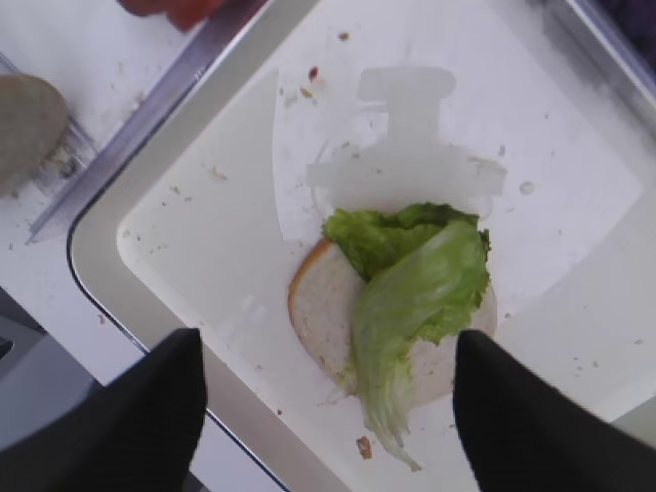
fingertip-to-lettuce seen at (420, 288) lateral offset: right: 0.035 meters
measured depth of the lettuce seen at (420, 288): 0.190 meters
